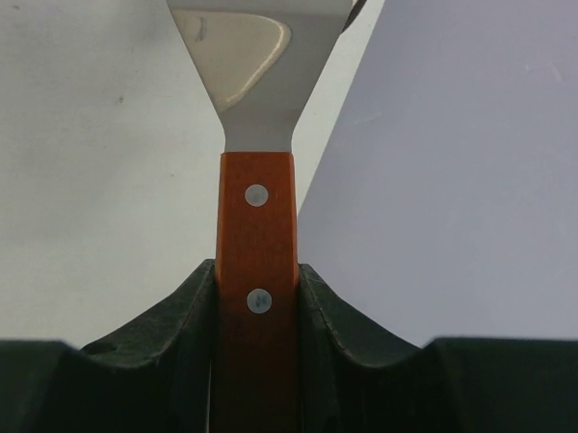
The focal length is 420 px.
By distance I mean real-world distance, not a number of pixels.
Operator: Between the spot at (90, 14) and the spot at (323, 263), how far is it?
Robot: I get 355 millimetres.
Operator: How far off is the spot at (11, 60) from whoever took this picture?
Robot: I'd say 167 millimetres.
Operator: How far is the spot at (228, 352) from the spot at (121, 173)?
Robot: 166 millimetres
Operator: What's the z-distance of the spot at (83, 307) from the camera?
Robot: About 275 millimetres from the camera.
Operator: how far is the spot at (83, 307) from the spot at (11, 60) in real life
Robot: Approximately 169 millimetres.
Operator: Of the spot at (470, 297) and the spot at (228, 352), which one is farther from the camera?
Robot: That's the spot at (470, 297).
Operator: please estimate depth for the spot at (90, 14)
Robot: Roughly 181 millimetres.
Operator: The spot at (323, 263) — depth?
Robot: 480 millimetres, roughly.
